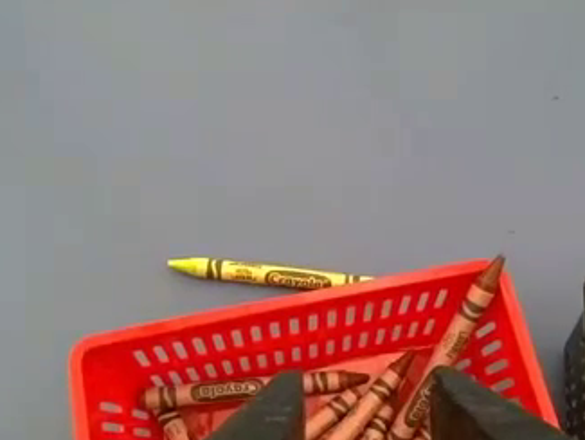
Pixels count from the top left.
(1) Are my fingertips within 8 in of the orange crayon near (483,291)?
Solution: yep
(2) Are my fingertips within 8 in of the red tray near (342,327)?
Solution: yep
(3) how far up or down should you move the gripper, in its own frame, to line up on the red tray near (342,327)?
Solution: down by 1.1 in
